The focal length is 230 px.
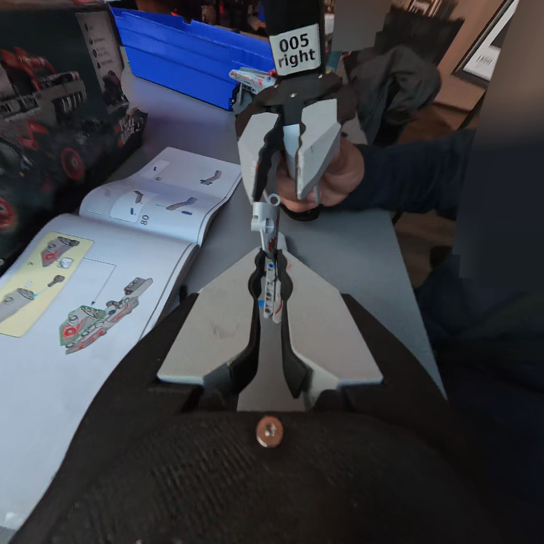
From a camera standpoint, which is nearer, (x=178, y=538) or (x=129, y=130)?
(x=178, y=538)

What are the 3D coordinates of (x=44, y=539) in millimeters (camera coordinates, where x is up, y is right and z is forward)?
(-46, -39, 39)

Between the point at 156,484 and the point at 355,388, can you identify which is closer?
the point at 156,484

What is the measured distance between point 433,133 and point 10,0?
4529mm

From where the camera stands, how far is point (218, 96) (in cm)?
48.0

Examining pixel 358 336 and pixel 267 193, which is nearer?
pixel 358 336

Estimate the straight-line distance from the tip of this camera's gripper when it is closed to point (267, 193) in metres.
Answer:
0.06

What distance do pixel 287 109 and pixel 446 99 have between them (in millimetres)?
5787

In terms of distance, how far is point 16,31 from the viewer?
161mm

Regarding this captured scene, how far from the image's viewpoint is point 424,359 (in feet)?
0.66

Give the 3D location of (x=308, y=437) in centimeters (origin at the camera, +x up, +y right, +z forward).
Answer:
(-3.6, 0.8, 4.9)

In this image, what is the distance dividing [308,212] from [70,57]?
0.27 m

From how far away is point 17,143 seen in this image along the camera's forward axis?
17.4 centimetres

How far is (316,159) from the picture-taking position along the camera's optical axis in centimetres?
13.4

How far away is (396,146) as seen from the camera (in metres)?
0.31

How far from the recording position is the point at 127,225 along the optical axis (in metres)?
0.23

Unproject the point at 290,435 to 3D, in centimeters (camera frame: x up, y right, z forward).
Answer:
(-3.5, 0.4, 4.9)

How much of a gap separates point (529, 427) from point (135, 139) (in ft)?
1.61

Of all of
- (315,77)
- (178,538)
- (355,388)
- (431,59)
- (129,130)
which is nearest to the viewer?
(178,538)

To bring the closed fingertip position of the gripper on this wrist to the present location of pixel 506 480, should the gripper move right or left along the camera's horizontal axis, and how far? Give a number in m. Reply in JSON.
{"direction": "right", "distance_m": 0.152}

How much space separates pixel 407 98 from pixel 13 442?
1.40 m

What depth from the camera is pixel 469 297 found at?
221mm

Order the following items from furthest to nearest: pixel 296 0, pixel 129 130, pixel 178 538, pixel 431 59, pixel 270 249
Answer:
pixel 431 59 → pixel 129 130 → pixel 296 0 → pixel 270 249 → pixel 178 538

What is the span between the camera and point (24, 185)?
0.604 feet

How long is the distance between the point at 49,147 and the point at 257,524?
11.49 inches

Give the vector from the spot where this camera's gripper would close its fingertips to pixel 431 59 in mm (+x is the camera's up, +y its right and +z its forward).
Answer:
(965, 737, 903)

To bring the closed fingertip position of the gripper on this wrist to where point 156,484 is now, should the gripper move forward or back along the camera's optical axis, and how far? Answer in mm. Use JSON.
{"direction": "back", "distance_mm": 110}
